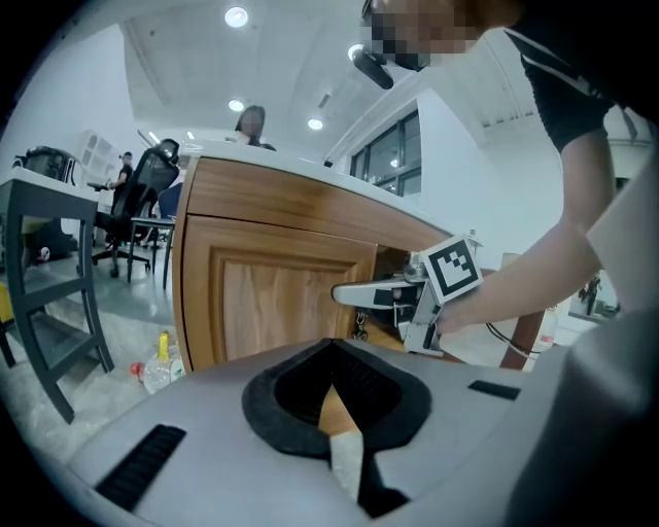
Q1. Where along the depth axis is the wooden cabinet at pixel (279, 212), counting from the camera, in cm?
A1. 19.0 cm

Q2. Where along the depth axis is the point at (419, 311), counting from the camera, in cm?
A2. 16.8 cm

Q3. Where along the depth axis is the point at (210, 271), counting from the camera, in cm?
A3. 16.2 cm

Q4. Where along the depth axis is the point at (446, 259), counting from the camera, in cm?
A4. 15.5 cm

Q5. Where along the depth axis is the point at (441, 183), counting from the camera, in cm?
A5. 228.3 cm

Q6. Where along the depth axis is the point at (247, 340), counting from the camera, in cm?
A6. 19.1 cm

